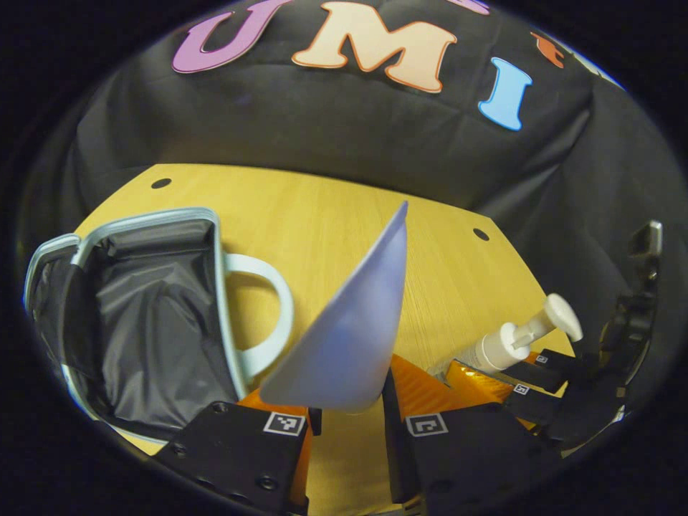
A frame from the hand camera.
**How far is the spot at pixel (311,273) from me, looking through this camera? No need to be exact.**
About 32 cm from the camera.

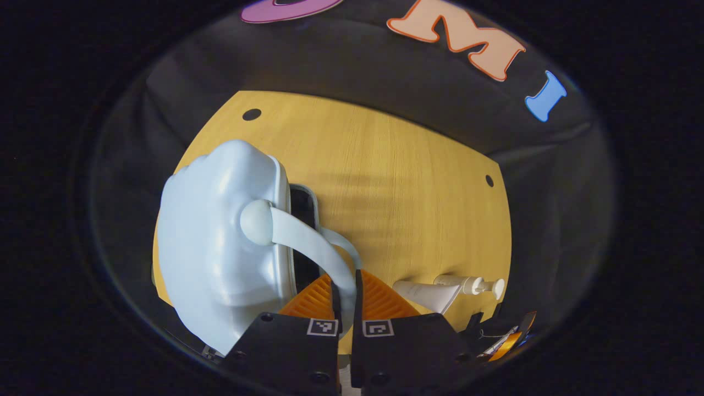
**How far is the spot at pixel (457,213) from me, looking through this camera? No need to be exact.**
About 44 cm from the camera.

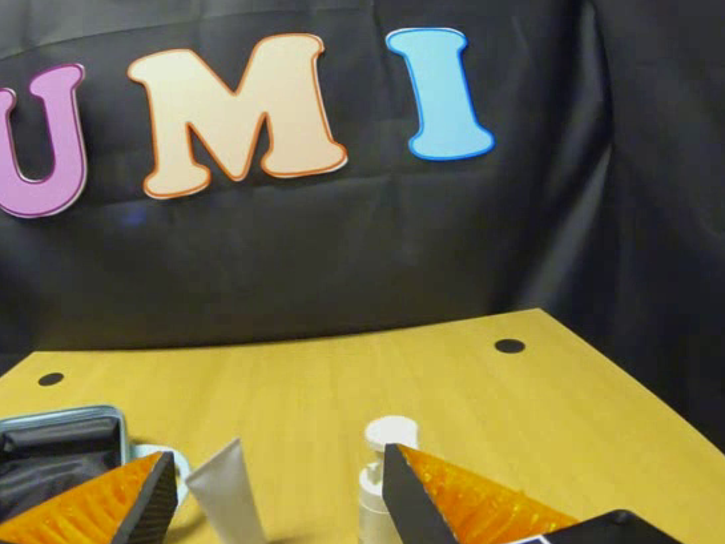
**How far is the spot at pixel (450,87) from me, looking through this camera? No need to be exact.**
About 75 cm from the camera.

